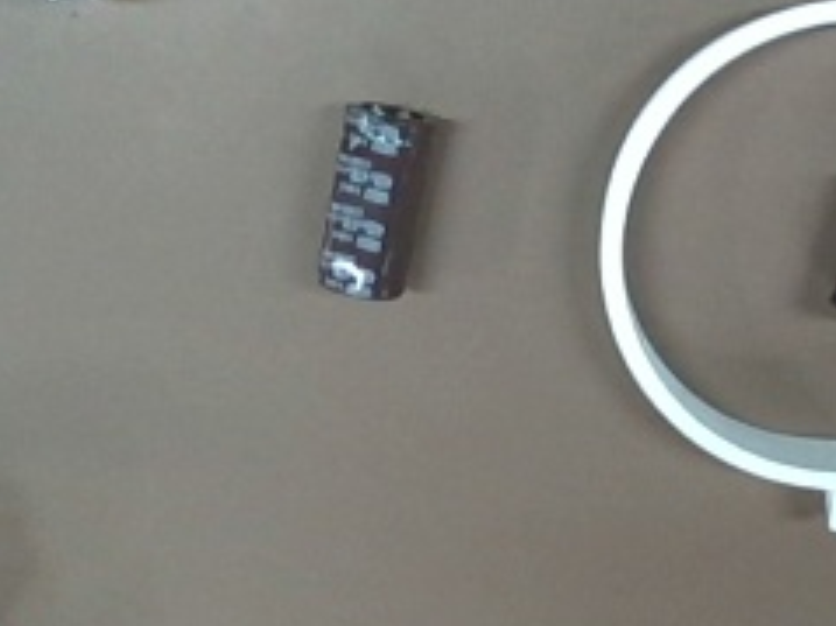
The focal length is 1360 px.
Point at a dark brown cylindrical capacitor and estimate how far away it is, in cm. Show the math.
Pixel: (376, 204)
Edges: (359, 295), (391, 105)
Size in pixels = sqrt((391 - 359)^2 + (295 - 105)^2) = 193 px
Real size ≈ 6.3 cm
Distance from the camera = focal length * real size / size in pixels = 1360 * 6.3 / 193 = 44.4 cm
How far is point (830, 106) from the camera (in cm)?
46.0
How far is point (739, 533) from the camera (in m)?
0.502
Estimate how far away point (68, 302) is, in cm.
47.9
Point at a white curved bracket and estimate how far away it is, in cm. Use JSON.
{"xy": [809, 463], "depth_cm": 47.3}
